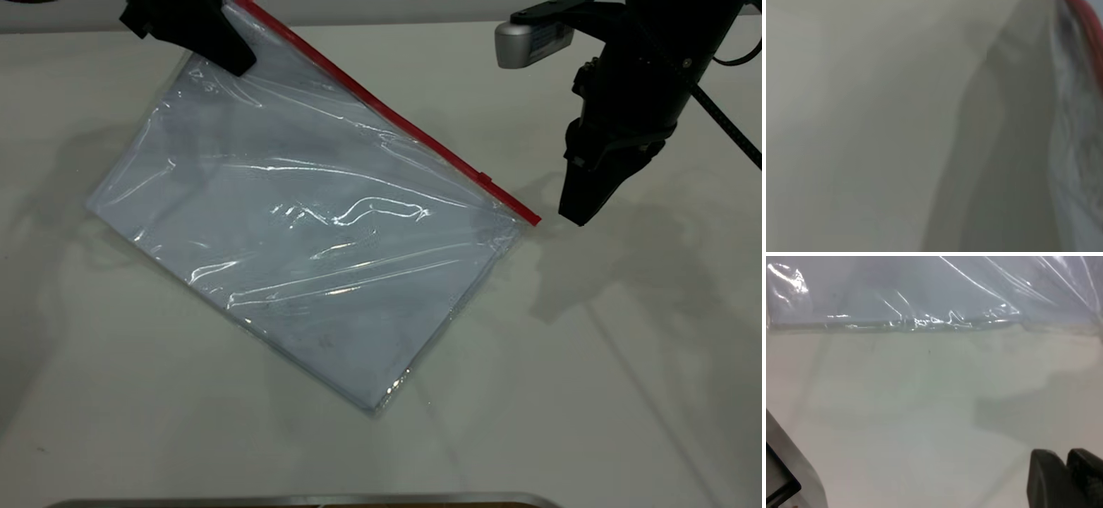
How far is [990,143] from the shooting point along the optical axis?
270 mm

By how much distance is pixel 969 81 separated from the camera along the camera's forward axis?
280 millimetres

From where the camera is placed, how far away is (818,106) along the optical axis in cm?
25.9

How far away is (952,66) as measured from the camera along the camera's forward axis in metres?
0.281

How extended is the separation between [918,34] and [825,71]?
0.168ft

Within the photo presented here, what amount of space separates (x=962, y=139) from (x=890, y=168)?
0.038 meters

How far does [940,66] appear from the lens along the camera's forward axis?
0.918ft

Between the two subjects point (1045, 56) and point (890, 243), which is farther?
point (1045, 56)

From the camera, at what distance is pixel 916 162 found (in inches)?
10.14

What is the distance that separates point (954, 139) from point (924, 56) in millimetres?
46

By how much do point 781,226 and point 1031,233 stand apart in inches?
4.44

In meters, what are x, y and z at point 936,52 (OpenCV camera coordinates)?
(0.001, -0.037, 0.282)

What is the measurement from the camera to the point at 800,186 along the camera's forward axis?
0.802ft

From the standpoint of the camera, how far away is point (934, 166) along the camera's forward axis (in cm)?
25.9

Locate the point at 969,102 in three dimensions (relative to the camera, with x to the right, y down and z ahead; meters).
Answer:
(0.017, -0.012, 0.275)

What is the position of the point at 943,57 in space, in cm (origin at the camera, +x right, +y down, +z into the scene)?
(0.5, -3.4, 28.2)

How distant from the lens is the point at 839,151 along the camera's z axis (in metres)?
0.253

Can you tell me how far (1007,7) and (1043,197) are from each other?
0.345 feet

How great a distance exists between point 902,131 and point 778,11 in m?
0.084
